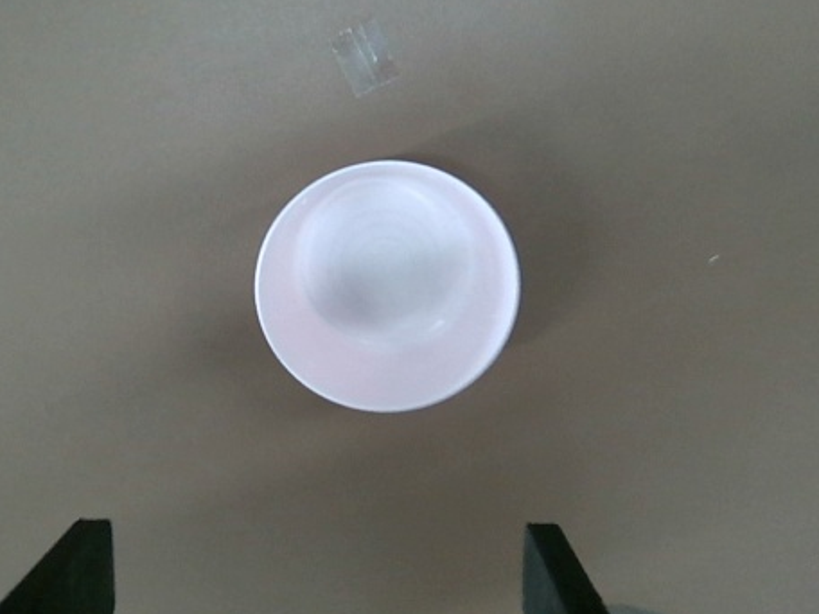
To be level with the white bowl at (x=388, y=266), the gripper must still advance 192 millimeters.
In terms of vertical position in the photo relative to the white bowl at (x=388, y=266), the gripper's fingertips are further down.
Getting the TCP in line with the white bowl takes 22 millimeters right and 49 millimeters up.
